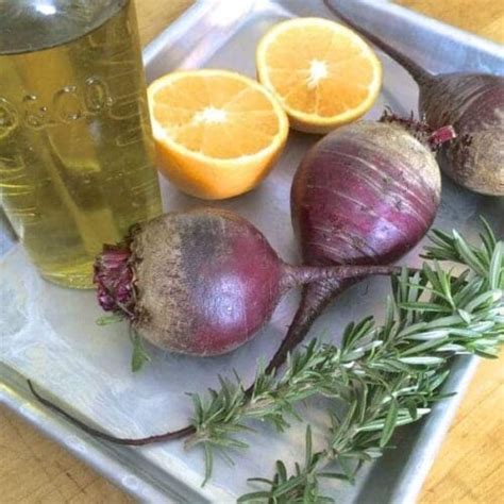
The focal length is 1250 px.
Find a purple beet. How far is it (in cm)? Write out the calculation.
Pixel: (201, 281)
Edges: (97, 283), (392, 270)
Span in the image = √((392 - 97)² + (283 - 270)²) = 295 px
True span ≈ 13.8 cm
Depth = focal length · true span / span in the image = 1250 · 13.8 / 295 = 58.5 cm
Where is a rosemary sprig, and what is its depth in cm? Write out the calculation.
Pixel: (370, 369)
Edges: (206, 477), (502, 273)
Span in the image = √((502 - 206)² + (477 - 273)²) = 359 px
True span ≈ 16.5 cm
Depth = focal length · true span / span in the image = 1250 · 16.5 / 359 = 57.5 cm
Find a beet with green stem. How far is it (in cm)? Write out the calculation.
Pixel: (227, 233)
Edges: (29, 383), (450, 137)
Span in the image = √((450 - 29)² + (383 - 137)²) = 488 px
True span ≈ 24.2 cm
Depth = focal length · true span / span in the image = 1250 · 24.2 / 488 = 62.0 cm
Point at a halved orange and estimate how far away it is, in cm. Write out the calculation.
Pixel: (215, 131)
Edges: (148, 93), (272, 164)
Span in the image = √((272 - 148)² + (164 - 93)²) = 143 px
True span ≈ 7.8 cm
Depth = focal length · true span / span in the image = 1250 · 7.8 / 143 = 68.2 cm
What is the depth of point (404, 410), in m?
0.571
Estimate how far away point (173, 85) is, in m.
0.699
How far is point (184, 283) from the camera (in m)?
0.579
